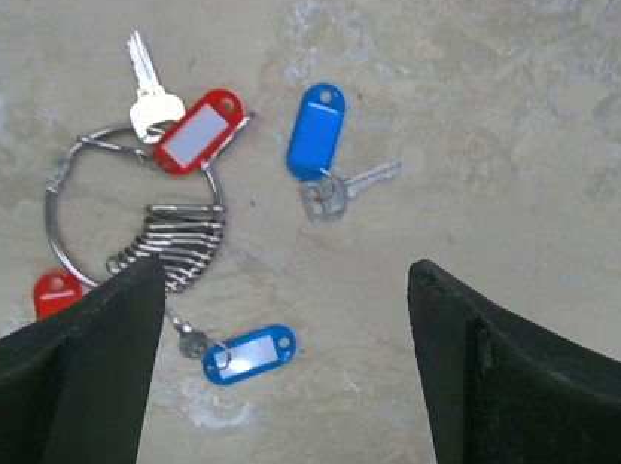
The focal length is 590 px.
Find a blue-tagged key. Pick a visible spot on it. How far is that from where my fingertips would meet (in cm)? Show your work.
Where the fingertips would meet: at (278, 273), depth ≈ 15.0 cm
Blue-tagged key: at (320, 115), depth ≈ 28.8 cm
Ahead = object depth - fingertip depth = 28.8 - 15.0 = 13.8 cm
Right of the fingertips ≈ 2.0 cm
Down from the fingertips ≈ -6.3 cm
Distance = sqrt(ahead^2 + right^2 + down^2) = sqrt(13.8^2 + 2.0^2 + (-6.3)^2) = 15.3 cm
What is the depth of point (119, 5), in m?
0.273
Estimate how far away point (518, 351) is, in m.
0.085
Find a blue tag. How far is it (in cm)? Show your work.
Location: (261, 351)
Edges: (204, 371), (295, 338)
Size in the image = sqrt((295 - 204)^2 + (371 - 338)^2) = 97 px
Actual size ≈ 4.9 cm
Depth = focal length * actual size / size in the image = 590 * 4.9 / 97 = 29.8 cm
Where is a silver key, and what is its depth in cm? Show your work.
Location: (326, 197)
Edges: (304, 207), (399, 169)
Size in the image = sqrt((399 - 304)^2 + (207 - 169)^2) = 102 px
Actual size ≈ 5.3 cm
Depth = focal length * actual size / size in the image = 590 * 5.3 / 102 = 30.7 cm
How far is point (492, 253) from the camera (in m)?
0.314
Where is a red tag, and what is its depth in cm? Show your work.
Location: (210, 121)
Edges: (163, 169), (236, 96)
Size in the image = sqrt((236 - 163)^2 + (169 - 96)^2) = 103 px
Actual size ≈ 4.8 cm
Depth = focal length * actual size / size in the image = 590 * 4.8 / 103 = 27.5 cm
